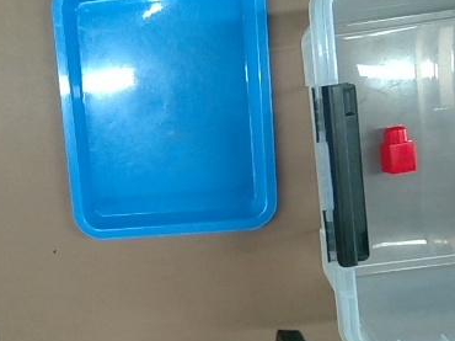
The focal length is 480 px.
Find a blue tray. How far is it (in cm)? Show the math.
Position in the image: (165, 70)
Opposite edges: (62, 109), (269, 93)
Size in pixels = √((269 − 62)² + (109 − 93)²) = 208 px
Physical size ≈ 26.3 cm
Depth = focal length × physical size / size in pixels = 480 × 26.3 / 208 = 60.7 cm
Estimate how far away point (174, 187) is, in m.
0.639
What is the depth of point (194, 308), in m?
0.660
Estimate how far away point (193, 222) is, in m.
0.624
